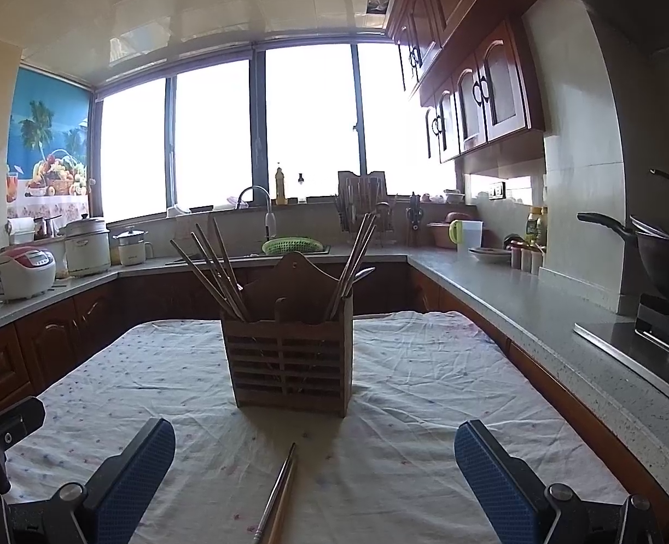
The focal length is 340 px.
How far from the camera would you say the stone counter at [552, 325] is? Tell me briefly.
Somewhere near 18.2in.

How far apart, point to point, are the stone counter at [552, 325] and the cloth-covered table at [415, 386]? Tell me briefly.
Around 10.4in, point to point.

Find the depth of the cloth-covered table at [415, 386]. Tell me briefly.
Estimated at 16.2in.

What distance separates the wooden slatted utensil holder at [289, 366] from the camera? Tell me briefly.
About 13.9in.

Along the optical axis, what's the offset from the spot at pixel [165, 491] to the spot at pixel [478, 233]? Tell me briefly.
That's about 43.4in.

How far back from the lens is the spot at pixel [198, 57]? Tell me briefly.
74.1in from the camera.

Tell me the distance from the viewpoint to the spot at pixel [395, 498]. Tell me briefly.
That's 8.8in.

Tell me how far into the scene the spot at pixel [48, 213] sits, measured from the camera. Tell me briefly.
60.5in from the camera.

